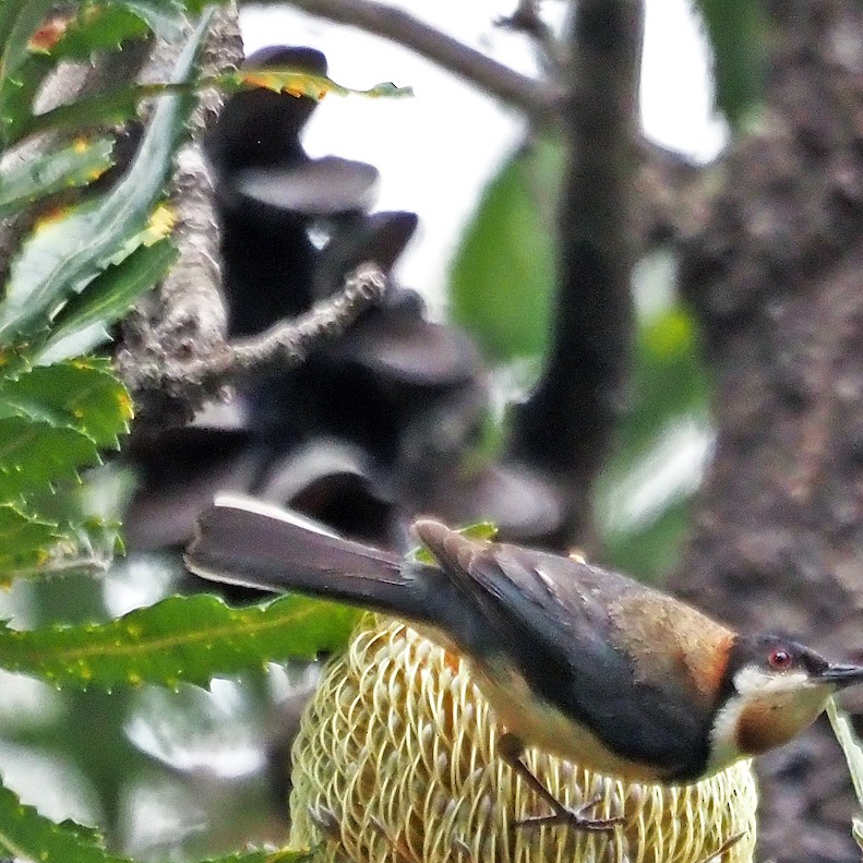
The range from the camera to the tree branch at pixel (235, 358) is 537 mm.
